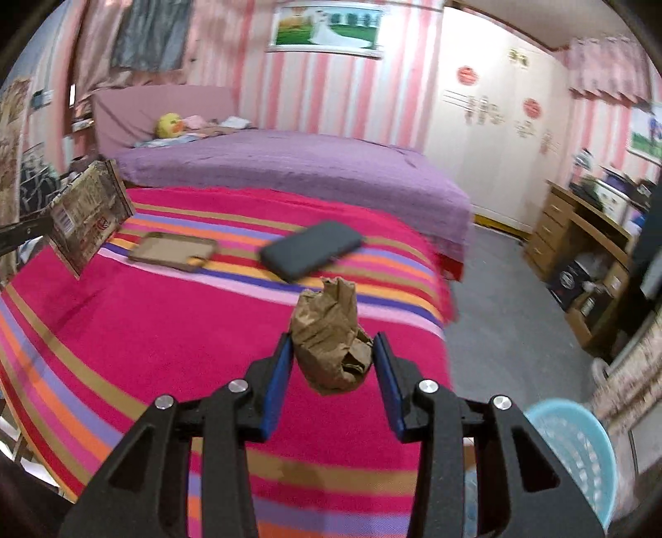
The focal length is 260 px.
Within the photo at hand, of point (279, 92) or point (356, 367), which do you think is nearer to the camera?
point (356, 367)

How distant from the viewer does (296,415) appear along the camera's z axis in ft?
0.577

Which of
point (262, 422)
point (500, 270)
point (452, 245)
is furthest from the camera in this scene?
point (500, 270)

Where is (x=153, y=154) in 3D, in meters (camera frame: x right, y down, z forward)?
(-1.044, -0.683, 1.105)

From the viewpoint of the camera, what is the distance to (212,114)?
212.8 centimetres

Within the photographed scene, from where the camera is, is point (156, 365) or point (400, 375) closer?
point (400, 375)

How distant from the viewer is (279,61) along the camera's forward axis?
2.167 meters

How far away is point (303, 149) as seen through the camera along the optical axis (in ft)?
4.366

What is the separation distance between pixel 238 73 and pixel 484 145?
2897 mm

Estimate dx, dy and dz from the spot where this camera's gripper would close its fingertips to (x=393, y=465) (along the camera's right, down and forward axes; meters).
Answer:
(0.045, 0.108, 0.016)

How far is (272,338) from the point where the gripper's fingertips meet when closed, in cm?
12.6

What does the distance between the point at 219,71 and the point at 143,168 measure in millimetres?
2041

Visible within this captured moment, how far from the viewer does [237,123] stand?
7.883 ft

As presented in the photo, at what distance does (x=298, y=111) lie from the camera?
2527mm

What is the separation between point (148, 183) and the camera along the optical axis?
3.547ft

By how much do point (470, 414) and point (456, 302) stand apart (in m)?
1.254

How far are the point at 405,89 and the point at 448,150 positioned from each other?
962mm

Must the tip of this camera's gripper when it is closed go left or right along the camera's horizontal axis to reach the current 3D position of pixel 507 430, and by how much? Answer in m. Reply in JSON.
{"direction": "right", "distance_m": 0.050}

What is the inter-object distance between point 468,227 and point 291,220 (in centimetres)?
82.4

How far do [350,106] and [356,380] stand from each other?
299.5 centimetres

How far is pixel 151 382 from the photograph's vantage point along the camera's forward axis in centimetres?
16.7

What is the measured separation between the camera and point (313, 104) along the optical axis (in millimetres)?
2462

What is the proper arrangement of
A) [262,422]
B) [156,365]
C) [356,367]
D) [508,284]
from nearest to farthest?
1. [262,422]
2. [356,367]
3. [156,365]
4. [508,284]

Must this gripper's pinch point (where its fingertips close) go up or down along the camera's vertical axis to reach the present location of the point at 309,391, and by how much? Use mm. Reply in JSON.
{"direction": "down", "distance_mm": 63}

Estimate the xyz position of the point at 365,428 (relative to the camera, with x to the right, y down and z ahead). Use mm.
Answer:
(26, 122, 171)

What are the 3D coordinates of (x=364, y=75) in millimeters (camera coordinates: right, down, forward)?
(357, -2156, 2179)

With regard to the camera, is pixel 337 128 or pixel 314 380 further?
pixel 337 128
